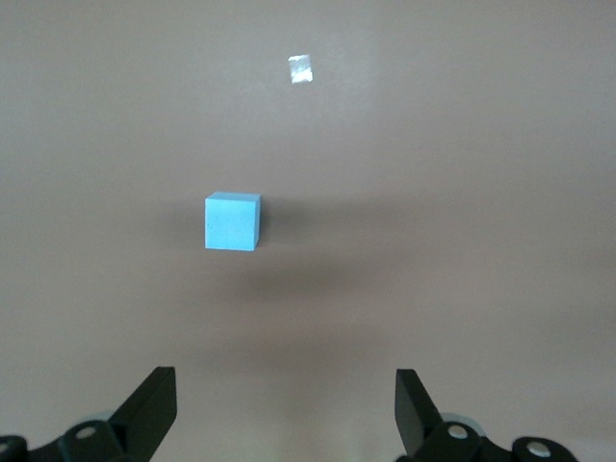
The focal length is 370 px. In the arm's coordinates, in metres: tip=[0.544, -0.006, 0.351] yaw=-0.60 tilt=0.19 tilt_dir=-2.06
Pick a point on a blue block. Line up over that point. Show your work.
Blue block: at (232, 212)
Going straight down, the gripper lands at: (297, 209)
Gap right in the image ≈ -0.076 m
Gap up in the image ≈ 0.011 m
Image right, in the arm's axes = (cos(yaw), sin(yaw)) = (cos(-0.60), sin(-0.60)) = (0.825, -0.565)
Image up, in the arm's axes = (-sin(yaw), cos(yaw)) = (0.565, 0.825)
Move = gap right * image right + gap up * image up = -0.076 * (0.825, -0.565) + 0.011 * (0.565, 0.825) = (-0.056, 0.052) m
Target = tip + move = (0.544, -0.006) + (-0.056, 0.052) = (0.488, 0.046) m
Length of the move = sqrt((-0.056)^2 + 0.052^2) = 0.076 m
Lined up already (within 0.02 m)? 0.076 >= 0.02, so no
